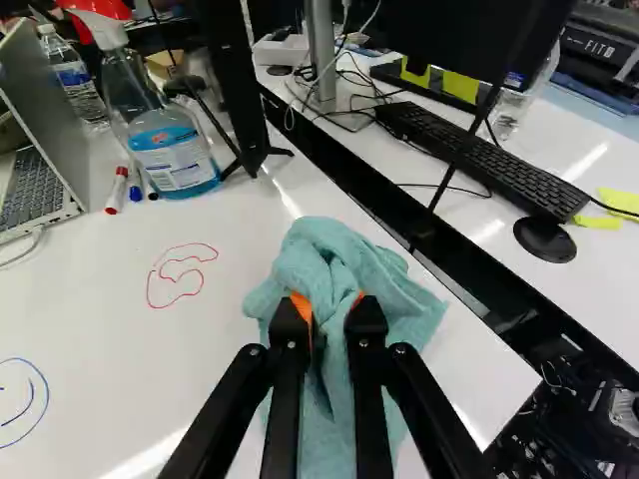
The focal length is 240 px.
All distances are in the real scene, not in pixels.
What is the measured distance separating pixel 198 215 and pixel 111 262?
137 mm

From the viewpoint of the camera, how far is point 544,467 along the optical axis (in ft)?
2.060

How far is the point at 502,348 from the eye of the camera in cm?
27.3

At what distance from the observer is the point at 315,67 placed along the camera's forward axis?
1.827ft

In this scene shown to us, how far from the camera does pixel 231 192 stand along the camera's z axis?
0.434m

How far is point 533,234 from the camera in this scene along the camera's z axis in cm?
36.6

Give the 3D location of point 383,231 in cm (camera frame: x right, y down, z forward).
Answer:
(8.8, -2.9, 37.9)

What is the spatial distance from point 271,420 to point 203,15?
0.349 meters

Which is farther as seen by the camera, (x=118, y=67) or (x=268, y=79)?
(x=268, y=79)

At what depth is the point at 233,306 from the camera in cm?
30.6

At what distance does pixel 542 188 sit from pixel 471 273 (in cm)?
19.3

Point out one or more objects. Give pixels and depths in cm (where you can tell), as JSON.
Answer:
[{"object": "towel", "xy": [334, 243], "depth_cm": 15.2}, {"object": "keyboard", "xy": [479, 159], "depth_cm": 43.7}, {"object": "blue drawing", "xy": [21, 400]}, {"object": "red scribble", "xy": [182, 275], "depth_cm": 33.2}, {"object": "laptop", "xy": [46, 150]}, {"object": "spray bottle", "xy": [168, 135], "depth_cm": 34.1}]

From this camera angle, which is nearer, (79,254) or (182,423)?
(182,423)

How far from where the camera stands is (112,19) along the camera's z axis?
0.783 feet

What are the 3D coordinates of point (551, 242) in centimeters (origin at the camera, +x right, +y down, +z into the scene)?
(33.8, -0.9, 35.7)

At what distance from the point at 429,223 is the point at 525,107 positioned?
0.340m

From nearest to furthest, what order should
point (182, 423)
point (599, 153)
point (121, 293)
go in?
point (182, 423) < point (121, 293) < point (599, 153)

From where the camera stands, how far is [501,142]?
1.687 feet
